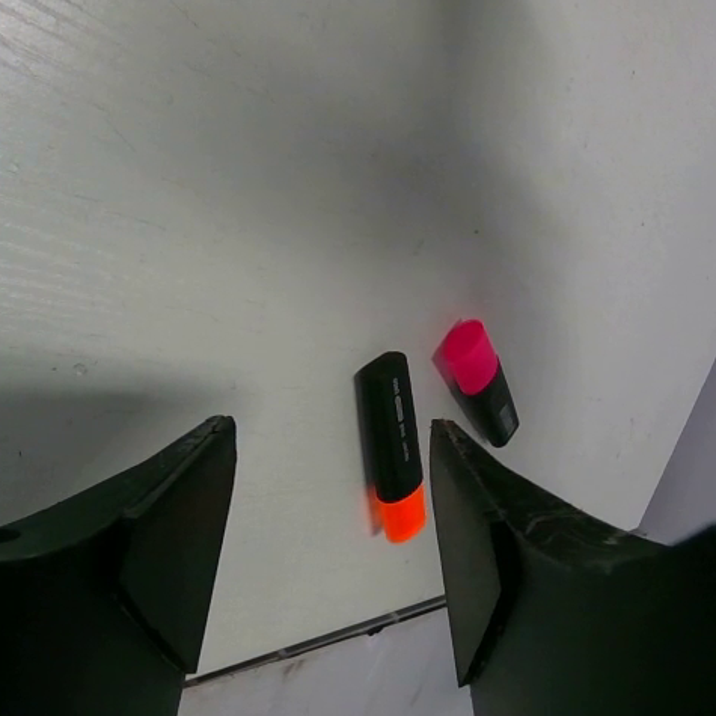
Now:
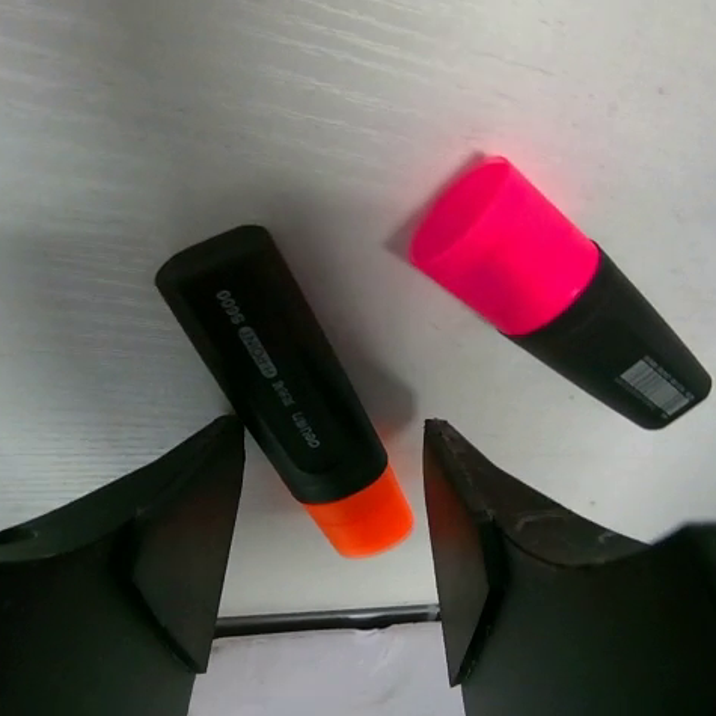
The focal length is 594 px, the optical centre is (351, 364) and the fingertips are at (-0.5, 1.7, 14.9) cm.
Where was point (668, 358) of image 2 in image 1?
[511, 404]
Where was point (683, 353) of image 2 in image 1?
[513, 403]
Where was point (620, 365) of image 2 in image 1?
[499, 407]
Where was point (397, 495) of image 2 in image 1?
[422, 497]
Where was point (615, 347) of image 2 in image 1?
[499, 399]
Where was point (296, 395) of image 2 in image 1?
[405, 431]
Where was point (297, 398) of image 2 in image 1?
[405, 433]
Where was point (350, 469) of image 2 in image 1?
[411, 477]
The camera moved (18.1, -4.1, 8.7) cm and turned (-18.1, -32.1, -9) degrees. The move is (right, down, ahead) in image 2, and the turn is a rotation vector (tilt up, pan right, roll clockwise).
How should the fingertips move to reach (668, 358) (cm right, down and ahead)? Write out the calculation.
Same point in image 1: (511, 404)
Lens distortion: small
Corrected for the turn = (511, 404) rotated by (18.1, 32.1, 9) degrees = (1010, 256)
Disparity in x = 1010 - 668 = 342 px
Pixels from centre = 1010 - 351 = 659 px
Depth = (focal length * move right - pixels from centre * move ahead) / disparity = (594 * 18.1 - 659 * 8.7) / 342 = (10751.4 - 5733.3) / 342 = 5018.1 / 342 = 14.7 cm
Right of the camera = (x - centre x) * depth / focal length = (668 - 351) * 14.7 / 594 = 7.8 cm
Down from the camera = (y - centre y) * depth / focal length = (358 - 364) * 14.7 / 594 = -0.1 cm
From the fingertips = (right, down, depth) - fingertips = (7.8, -0.1, 14.7) - (-0.5, 1.7, 14.9) = (8.3, -1.8, -0.2) cm
Is that point where the fingertips would close? no
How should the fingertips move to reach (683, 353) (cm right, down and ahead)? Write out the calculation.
Same point in image 1: (513, 403)
Lens distortion: small
Corrected for the turn = (513, 403) rotated by (18.1, 32.1, 9) degrees = (1015, 255)
Disparity in x = 1015 - 683 = 332 px
Pixels from centre = 1015 - 351 = 664 px
Depth = (focal length * move right - pixels from centre * move ahead) / disparity = (594 * 18.1 - 664 * 8.7) / 332 = (10751.4 - 5776.8) / 332 = 4974.6 / 332 = 15.0 cm
Right of the camera = (x - centre x) * depth / focal length = (683 - 351) * 15.0 / 594 = 8.4 cm
Down from the camera = (y - centre y) * depth / focal length = (353 - 364) * 15.0 / 594 = -0.3 cm
From the fingertips = (right, down, depth) - fingertips = (8.4, -0.3, 15.0) - (-0.5, 1.7, 14.9) = (8.9, -2.0, 0.1) cm
Is that point where the fingertips would close? no
